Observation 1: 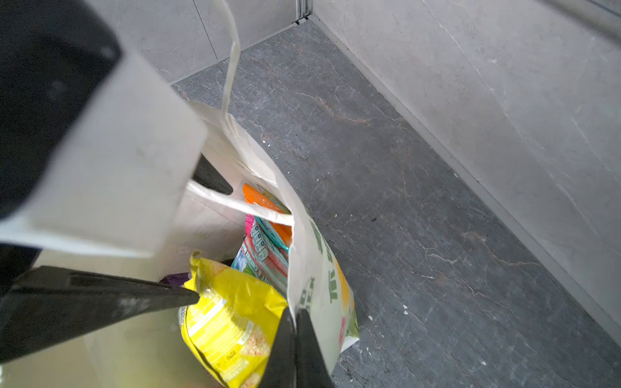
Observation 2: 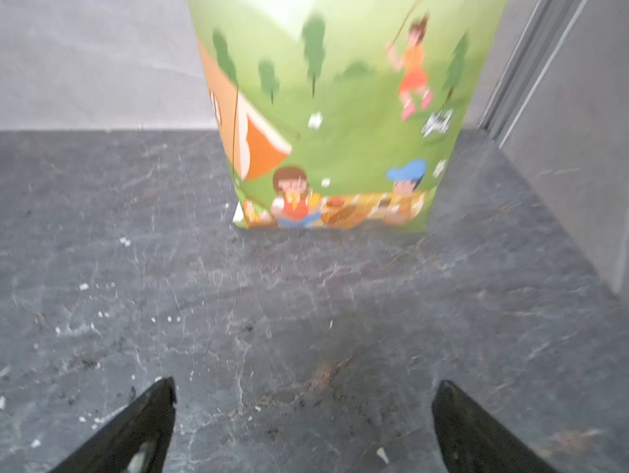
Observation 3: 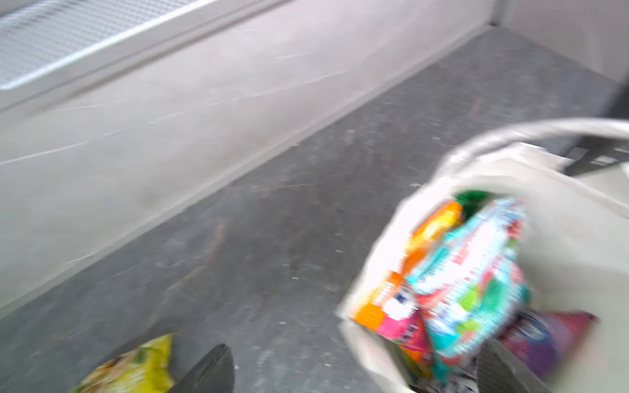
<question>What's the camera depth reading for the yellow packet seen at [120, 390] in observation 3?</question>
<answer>It's roughly 35 cm from the lens.</answer>
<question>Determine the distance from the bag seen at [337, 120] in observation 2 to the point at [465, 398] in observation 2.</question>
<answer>Estimated: 15 cm.</answer>
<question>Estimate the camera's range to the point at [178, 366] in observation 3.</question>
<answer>Close to 41 cm.</answer>
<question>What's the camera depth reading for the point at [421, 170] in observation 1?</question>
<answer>The depth is 39 cm.</answer>
